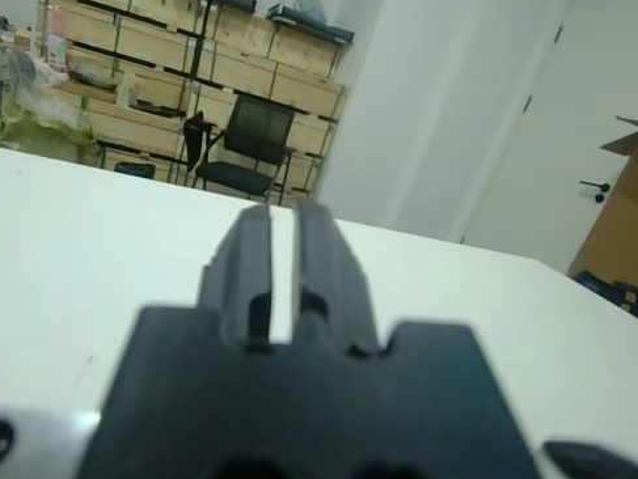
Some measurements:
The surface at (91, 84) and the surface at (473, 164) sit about 280 centimetres from each other.
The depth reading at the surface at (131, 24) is 256 centimetres.
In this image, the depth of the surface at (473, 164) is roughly 301 centimetres.
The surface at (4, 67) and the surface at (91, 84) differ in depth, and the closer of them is the surface at (4, 67).
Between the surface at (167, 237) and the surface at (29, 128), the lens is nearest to the surface at (167, 237).
